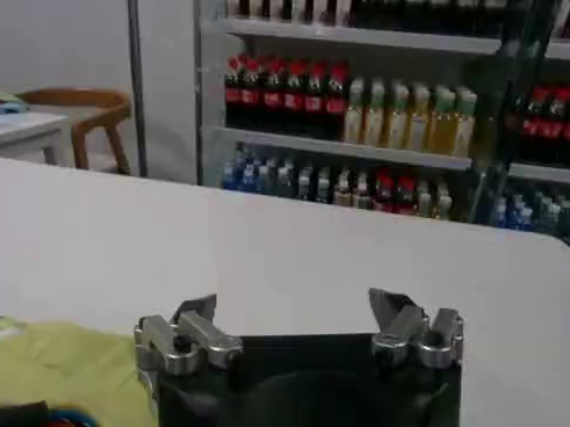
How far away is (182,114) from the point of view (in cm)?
201.4

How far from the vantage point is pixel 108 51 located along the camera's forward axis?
1976mm

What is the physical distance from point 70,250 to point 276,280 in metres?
0.260

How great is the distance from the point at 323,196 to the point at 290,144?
8.89 inches

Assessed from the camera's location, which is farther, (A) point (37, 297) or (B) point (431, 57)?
(B) point (431, 57)

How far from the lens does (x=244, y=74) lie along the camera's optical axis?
1.332m

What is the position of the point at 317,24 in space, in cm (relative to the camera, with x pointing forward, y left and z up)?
(122.4, -10.3, 59.6)

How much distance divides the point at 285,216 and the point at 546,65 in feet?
4.213

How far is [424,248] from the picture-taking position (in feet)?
1.775

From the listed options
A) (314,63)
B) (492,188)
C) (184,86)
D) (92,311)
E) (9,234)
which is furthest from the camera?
(184,86)

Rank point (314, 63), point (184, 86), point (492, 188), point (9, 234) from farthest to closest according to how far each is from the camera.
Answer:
point (184, 86)
point (314, 63)
point (492, 188)
point (9, 234)

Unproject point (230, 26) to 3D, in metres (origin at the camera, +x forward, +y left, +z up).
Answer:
(1.249, 0.177, 0.605)

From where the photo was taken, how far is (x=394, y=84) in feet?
4.274

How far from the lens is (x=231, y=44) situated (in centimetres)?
179.0

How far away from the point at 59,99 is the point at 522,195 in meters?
2.020

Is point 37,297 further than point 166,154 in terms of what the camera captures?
No

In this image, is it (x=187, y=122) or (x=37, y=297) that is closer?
(x=37, y=297)

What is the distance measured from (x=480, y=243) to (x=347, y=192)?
83.7cm

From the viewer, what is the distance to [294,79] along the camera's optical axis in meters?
1.297

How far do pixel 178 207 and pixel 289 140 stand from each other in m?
0.787

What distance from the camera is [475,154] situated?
1226 millimetres

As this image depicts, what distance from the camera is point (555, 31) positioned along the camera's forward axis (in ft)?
3.466

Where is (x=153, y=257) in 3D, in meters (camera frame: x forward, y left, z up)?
(0.473, 0.162, -0.054)
